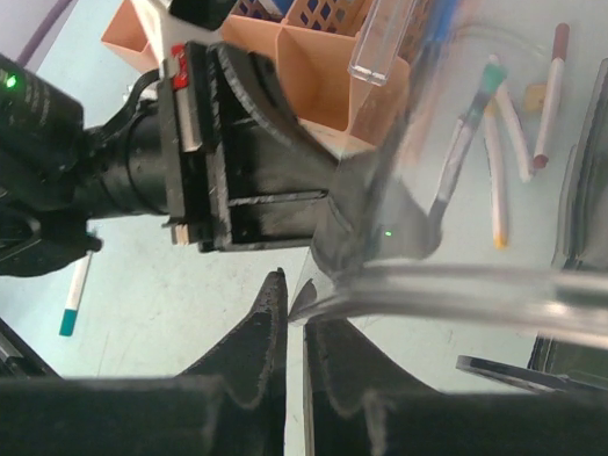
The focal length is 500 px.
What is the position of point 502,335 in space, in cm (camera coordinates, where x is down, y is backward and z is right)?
(8.0, -36.9, 14.7)

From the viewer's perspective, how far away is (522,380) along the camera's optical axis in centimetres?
35.1

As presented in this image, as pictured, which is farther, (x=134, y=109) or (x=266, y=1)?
(x=266, y=1)

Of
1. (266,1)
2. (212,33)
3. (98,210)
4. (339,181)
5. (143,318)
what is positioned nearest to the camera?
(339,181)

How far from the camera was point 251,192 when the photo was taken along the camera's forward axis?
247mm

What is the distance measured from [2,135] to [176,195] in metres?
0.086

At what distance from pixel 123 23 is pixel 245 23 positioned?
180 millimetres

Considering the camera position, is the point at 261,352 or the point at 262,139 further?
the point at 262,139

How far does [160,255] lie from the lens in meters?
0.542

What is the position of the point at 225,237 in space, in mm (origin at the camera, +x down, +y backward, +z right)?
(4, -241, -38)

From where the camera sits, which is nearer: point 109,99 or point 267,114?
point 267,114

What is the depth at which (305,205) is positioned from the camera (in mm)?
241

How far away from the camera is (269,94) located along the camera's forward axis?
0.249m

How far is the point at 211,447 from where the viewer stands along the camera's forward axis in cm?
3.1

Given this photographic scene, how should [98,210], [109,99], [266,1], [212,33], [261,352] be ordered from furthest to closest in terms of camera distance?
[109,99] → [266,1] → [98,210] → [212,33] → [261,352]

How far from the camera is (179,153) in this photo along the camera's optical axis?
9.27 inches

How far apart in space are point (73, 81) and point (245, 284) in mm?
457

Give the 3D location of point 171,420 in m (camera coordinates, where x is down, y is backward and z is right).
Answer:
(0.012, -0.032, -0.009)

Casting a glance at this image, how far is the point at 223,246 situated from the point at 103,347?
36.5 centimetres

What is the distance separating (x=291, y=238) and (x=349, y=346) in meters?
0.154

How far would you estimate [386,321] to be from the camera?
408mm

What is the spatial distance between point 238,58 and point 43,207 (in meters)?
0.139

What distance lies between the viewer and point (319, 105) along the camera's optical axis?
1.652 feet
